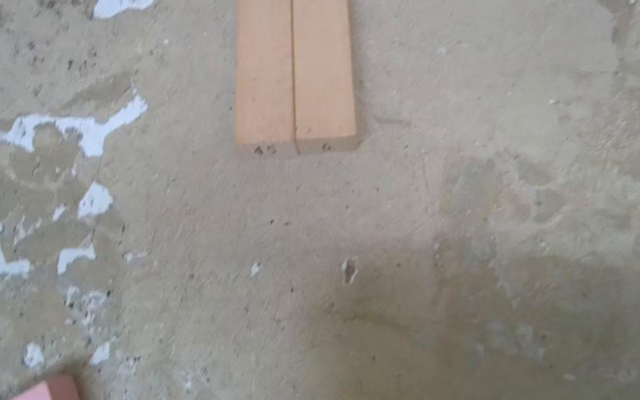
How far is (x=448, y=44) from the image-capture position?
0.622 feet

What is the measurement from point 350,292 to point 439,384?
45mm

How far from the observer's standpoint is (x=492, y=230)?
6.48 inches

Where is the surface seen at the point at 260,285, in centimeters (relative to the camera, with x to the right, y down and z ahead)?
(-2.3, 3.2, 16.3)

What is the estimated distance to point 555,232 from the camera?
16.3 cm

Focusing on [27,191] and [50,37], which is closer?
[27,191]

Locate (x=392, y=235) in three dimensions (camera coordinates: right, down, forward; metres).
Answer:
(0.029, 0.013, 0.166)

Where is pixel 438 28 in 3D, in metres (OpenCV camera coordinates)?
(0.056, -0.075, 0.192)

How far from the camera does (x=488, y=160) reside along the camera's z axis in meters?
0.173

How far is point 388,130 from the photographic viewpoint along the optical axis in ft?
0.586

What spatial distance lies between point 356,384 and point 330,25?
13.7cm

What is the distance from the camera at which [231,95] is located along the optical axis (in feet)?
0.617

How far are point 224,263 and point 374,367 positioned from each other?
0.069 metres

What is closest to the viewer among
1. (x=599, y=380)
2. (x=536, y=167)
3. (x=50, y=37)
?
(x=599, y=380)

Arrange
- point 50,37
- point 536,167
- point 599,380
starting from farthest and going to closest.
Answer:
1. point 50,37
2. point 536,167
3. point 599,380

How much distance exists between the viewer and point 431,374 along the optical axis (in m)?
0.151

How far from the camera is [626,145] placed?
172mm

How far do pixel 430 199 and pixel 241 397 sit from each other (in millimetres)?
102

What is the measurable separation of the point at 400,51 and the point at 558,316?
4.85 inches

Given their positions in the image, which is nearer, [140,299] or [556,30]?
[140,299]

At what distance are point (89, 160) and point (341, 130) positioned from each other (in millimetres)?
112

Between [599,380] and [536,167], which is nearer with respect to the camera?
[599,380]

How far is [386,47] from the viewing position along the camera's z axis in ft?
0.624
